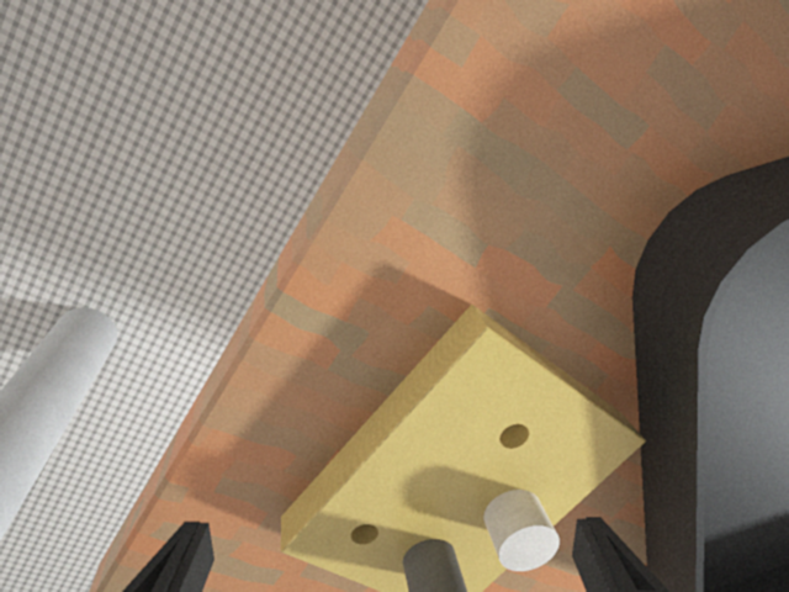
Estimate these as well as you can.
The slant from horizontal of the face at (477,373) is 0°.
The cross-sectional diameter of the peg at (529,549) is 0.021 m.
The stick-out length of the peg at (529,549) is 0.016 m.
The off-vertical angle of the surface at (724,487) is 90°.
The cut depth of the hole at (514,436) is 0.008 m.
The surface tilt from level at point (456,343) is 90°.
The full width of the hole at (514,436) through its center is 0.011 m.
